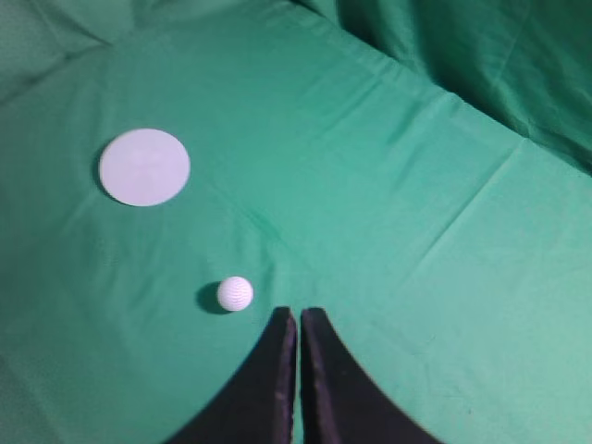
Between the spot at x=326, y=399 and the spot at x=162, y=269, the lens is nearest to the spot at x=326, y=399.
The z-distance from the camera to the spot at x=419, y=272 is 57.4 cm.
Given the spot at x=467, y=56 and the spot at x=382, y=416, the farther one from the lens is the spot at x=467, y=56.
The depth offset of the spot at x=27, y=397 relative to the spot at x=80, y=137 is -19.6 cm.
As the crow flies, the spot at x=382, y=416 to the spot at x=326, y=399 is 1.0 cm.
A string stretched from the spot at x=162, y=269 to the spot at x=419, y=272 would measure 32.6 cm.
